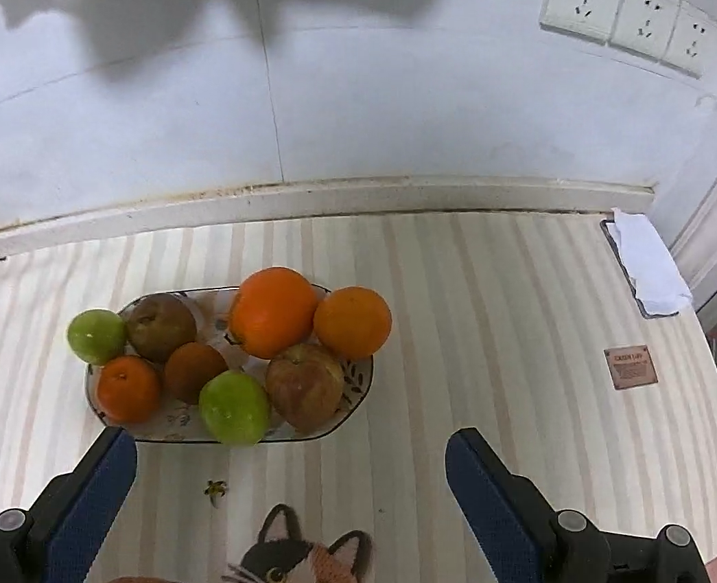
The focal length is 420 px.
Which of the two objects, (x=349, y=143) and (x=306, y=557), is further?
(x=349, y=143)

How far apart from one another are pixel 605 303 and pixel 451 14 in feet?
1.19

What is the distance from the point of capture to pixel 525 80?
1.273 feet

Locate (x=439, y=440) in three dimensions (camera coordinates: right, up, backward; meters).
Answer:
(0.076, -0.132, -0.364)

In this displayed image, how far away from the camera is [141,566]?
0.28 metres

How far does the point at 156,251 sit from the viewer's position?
47.3 centimetres

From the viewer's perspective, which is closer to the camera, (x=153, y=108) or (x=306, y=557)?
(x=306, y=557)

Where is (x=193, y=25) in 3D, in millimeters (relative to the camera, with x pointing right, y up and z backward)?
(-134, 238, -301)

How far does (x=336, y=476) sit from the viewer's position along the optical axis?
341 mm

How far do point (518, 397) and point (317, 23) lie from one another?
393 mm

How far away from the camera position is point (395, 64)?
0.37 meters

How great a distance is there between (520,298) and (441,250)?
0.351ft

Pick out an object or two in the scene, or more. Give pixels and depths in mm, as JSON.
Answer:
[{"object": "smaller orange", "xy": [353, 321], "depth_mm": 342}, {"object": "striped mat", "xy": [464, 289], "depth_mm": 459}, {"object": "desk", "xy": [533, 330], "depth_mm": 433}]

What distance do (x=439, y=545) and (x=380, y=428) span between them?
0.12 metres

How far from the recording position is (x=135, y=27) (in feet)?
0.94

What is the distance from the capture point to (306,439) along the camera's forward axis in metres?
0.36

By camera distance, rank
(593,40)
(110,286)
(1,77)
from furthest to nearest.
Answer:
(110,286), (593,40), (1,77)

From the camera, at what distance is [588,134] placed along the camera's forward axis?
0.45 m
